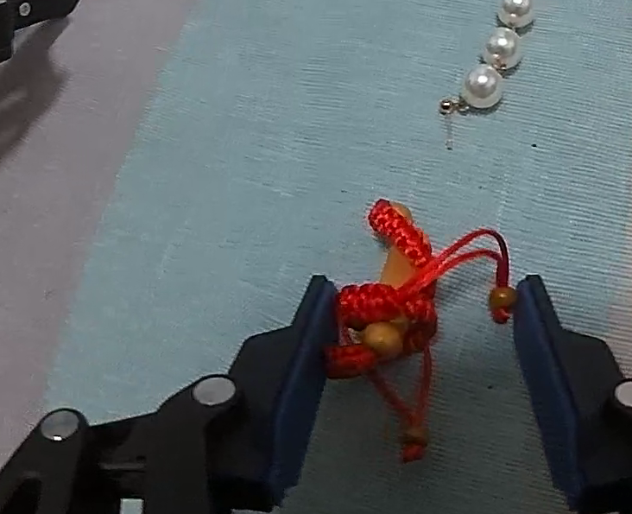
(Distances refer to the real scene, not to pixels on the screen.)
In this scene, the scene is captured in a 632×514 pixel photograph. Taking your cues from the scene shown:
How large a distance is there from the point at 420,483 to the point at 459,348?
0.033m

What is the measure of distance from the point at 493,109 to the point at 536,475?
0.304 ft

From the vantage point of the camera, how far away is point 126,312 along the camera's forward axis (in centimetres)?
14.6

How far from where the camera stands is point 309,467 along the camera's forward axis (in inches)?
4.76

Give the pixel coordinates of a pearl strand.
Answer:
(504, 40)

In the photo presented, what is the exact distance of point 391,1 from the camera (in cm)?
14.7

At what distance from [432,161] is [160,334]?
0.086 metres

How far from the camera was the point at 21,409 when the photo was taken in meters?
0.149

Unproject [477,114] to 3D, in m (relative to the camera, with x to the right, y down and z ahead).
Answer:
(0.042, -0.037, 0.131)

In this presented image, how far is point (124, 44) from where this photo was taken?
17.4 centimetres

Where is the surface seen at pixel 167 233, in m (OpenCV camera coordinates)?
(-0.043, -0.005, 0.148)

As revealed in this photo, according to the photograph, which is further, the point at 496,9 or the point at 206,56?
the point at 206,56

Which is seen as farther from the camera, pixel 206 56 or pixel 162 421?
pixel 206 56

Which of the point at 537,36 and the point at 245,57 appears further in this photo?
the point at 245,57

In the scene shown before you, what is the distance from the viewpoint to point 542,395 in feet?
0.288

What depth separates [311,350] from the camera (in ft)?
0.322

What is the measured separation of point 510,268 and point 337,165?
2.05 inches

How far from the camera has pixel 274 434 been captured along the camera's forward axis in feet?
0.259
